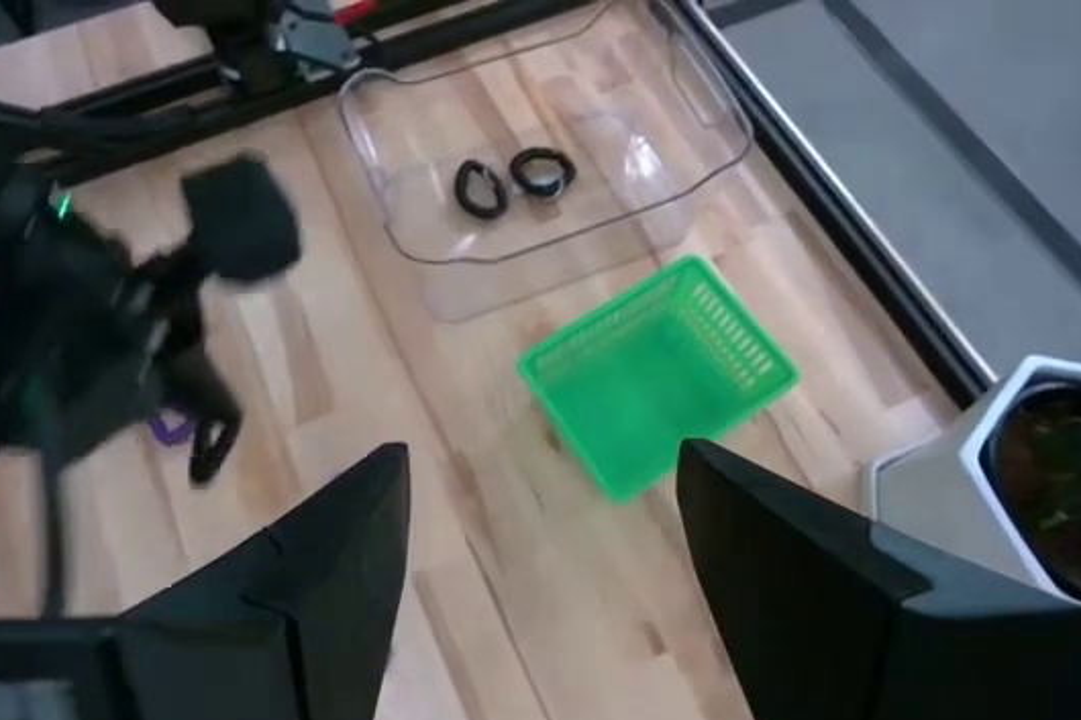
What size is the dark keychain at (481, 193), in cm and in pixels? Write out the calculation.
Physical size ≈ 5.3 cm
Opposite edges: (458, 170), (502, 213)
Apparent size = √((502 - 458)² + (213 - 170)²) = 62 px
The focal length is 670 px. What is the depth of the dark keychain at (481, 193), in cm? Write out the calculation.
Depth = focal length × physical size / apparent size = 670 × 5.3 / 62 = 57.3 cm
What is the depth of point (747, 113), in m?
0.578
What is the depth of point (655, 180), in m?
0.557
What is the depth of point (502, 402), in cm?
48.4
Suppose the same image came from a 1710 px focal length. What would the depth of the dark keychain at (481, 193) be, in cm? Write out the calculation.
Depth = focal length × physical size / apparent size = 1710 × 5.3 / 62 = 146.2 cm
